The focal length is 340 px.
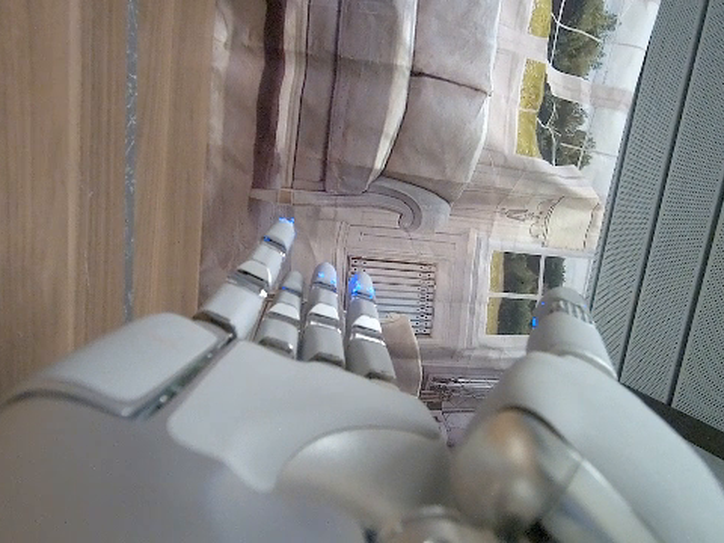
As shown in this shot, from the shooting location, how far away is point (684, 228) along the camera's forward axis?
1.20 metres

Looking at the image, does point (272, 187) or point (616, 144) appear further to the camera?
point (616, 144)

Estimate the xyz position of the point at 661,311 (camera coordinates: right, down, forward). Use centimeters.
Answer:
(108.6, 13.6, 122.7)

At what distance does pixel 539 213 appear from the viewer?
69.7 centimetres

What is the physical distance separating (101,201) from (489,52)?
58.4 centimetres

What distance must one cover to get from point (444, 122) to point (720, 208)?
1.18 m

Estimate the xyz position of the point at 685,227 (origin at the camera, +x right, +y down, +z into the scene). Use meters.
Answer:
(1.132, -0.142, 1.194)

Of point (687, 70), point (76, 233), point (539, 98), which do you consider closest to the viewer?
point (76, 233)

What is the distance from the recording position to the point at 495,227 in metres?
0.69

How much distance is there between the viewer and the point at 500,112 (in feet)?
1.90

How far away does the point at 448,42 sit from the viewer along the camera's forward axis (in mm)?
550

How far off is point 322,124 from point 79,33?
1.094ft

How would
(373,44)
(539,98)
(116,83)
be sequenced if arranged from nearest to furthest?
(116,83) → (373,44) → (539,98)

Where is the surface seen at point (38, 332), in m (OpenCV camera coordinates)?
(-0.216, 0.038, 0.223)

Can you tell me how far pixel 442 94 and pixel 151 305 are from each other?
0.50 meters

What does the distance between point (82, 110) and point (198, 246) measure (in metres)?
0.32

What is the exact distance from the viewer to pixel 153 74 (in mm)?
348

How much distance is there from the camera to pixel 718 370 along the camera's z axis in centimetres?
106.2

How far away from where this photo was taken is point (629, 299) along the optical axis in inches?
52.25

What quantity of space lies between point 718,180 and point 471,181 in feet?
3.67

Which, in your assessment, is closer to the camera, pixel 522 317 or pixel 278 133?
pixel 278 133

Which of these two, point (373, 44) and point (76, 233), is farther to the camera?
point (373, 44)

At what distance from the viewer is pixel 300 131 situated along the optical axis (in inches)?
21.17
